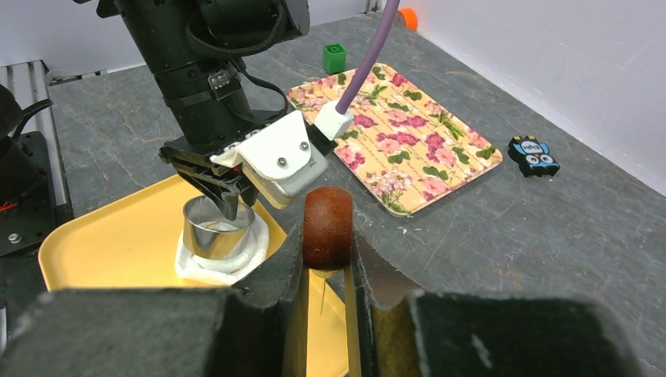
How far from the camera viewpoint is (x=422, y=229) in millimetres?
417

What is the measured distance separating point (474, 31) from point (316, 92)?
1.171 feet

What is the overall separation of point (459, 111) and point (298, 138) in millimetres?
447

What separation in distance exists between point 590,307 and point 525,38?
70.0 cm

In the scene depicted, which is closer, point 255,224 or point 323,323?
point 323,323

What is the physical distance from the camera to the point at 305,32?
220 mm

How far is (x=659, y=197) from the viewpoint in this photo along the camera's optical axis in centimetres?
48.0

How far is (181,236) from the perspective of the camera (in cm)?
37.5

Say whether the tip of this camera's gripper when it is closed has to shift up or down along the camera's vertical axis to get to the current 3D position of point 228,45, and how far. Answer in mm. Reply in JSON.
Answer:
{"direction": "up", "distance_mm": 112}

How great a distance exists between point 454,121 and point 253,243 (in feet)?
1.212

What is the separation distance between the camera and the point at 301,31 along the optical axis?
0.216m

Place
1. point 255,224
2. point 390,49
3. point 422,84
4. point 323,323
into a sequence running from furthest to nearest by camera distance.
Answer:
1. point 390,49
2. point 422,84
3. point 255,224
4. point 323,323

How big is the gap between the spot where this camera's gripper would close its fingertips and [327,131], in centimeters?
10.1

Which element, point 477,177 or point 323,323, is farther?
point 477,177

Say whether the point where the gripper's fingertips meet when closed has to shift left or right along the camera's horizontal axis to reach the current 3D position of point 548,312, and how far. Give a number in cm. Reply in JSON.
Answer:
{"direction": "right", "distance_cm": 2.3}

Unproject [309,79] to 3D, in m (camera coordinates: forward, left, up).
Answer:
(0.608, 0.039, 0.197)

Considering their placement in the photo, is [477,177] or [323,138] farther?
[477,177]

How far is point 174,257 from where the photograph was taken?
36.9 cm

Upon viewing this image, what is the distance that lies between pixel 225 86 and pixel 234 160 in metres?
0.058

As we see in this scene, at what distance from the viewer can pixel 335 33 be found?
2.385 feet

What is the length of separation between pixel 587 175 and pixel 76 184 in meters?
0.706

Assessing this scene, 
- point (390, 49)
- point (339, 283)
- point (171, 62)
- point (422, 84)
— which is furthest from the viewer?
point (390, 49)

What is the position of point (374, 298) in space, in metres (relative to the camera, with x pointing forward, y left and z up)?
(0.067, -0.009, -0.022)

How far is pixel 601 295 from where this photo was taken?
1.236 ft

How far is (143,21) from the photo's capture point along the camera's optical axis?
0.210 meters

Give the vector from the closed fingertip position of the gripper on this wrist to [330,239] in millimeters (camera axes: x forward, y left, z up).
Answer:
(-47, -1, 2)

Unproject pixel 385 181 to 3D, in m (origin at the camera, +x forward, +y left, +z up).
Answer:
(0.458, -0.073, 0.011)
